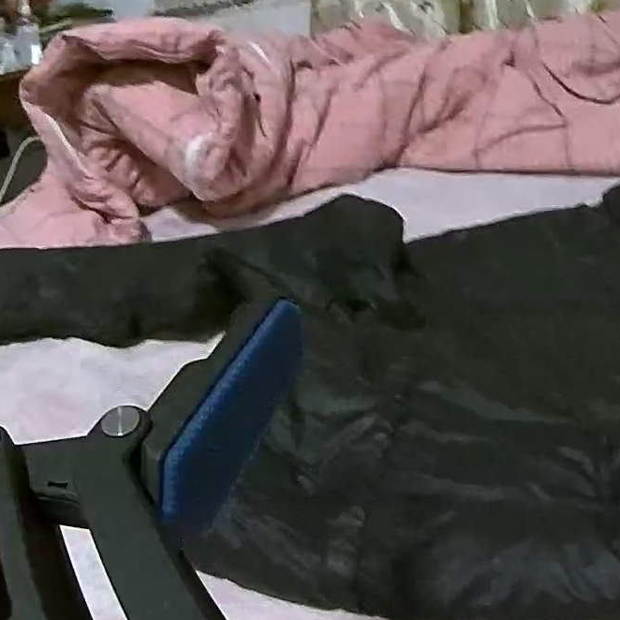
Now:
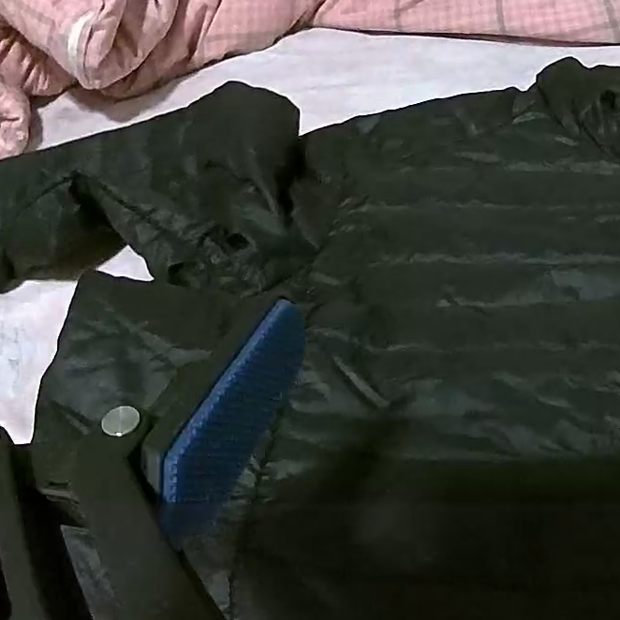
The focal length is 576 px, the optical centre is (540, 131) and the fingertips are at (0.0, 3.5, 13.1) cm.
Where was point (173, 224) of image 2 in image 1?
[302, 292]
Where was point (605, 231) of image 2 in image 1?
out of view
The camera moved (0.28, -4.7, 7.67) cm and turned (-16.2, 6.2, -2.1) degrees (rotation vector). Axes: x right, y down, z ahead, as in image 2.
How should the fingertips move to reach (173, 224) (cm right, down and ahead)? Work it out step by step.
Same point in image 1: (302, 292)
Lens distortion: noticeable, but triangulation still works here
Without the rotation = (302, 292) rotated by (16.2, -6.2, 2.1) degrees = (232, 119)
Disparity in y = 119 - 224 = -105 px
Pixels from centre = 119 - 131 = -12 px
Depth = (focal length * move down - pixels from centre * move ahead) / disparity = (576 * (-4.7) - (-12) * 7.67) / (-105) = (-2707.2 - (-92.04)) / (-105) = -2615.16 / (-105) = 24.9 cm
Right of the camera ~ -18.8 cm
Down from the camera ~ 4.8 cm
From the fingertips = (right, down, depth) - fingertips = (-18.8, 4.8, 24.9) - (0.0, 3.5, 13.1) = (-18.8, 1.3, 11.8) cm
Between the fingers? no
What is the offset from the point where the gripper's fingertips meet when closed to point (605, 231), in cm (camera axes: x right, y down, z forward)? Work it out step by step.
Same point in image 1: out of view, so can't triangulate
Estimated depth ~ 29.6 cm
Right of the camera = (x - centre x) * depth / focal length = (605 - 540) * 29.6 / 576 = 3.3 cm
Down from the camera = (y - centre y) * depth / focal length = (231 - 131) * 29.6 / 576 = 5.1 cm
From the fingertips = (right, down, depth) - fingertips = (3.3, 5.1, 29.6) - (0.0, 3.5, 13.1) = (3.3, 1.6, 16.5) cm
Between the fingers? no
